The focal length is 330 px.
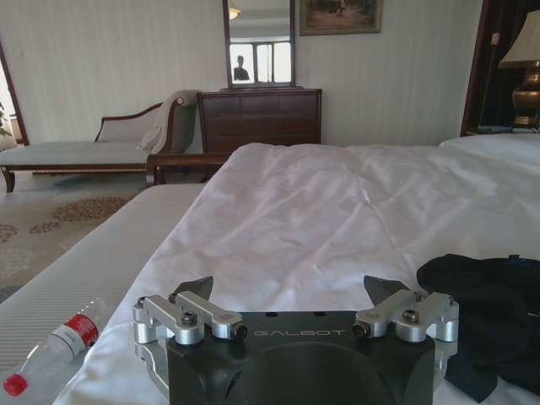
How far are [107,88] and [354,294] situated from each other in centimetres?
382.9

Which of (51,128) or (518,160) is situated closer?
(518,160)

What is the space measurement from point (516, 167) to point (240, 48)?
2851 mm

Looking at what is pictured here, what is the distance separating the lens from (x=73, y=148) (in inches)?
128.64

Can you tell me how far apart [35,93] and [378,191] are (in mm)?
4042

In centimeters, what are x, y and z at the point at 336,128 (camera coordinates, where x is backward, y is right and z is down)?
(-361.6, 70.2, -85.1)

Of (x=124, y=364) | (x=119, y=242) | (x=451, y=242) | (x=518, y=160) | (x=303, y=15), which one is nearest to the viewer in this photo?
(x=124, y=364)

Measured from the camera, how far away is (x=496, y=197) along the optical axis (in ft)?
2.95

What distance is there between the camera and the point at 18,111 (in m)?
3.63

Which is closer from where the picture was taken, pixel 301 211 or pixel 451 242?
pixel 451 242

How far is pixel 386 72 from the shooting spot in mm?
3409

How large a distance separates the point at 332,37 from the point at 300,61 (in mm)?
384

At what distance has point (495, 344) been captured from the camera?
37.0cm

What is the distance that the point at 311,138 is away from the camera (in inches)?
124.90

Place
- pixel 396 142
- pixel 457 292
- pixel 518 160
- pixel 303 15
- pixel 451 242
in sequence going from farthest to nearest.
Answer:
pixel 396 142
pixel 303 15
pixel 518 160
pixel 451 242
pixel 457 292

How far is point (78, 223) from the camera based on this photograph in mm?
2453

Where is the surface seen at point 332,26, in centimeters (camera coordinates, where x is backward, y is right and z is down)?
(-327.4, 60.5, -178.8)

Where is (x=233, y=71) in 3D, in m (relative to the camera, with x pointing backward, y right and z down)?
(-3.409, -0.396, -1.395)

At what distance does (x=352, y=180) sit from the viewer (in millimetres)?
1063

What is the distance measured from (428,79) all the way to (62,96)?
3891mm

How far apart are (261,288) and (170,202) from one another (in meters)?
1.04

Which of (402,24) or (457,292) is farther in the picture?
(402,24)

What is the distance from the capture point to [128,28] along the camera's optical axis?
3324 millimetres
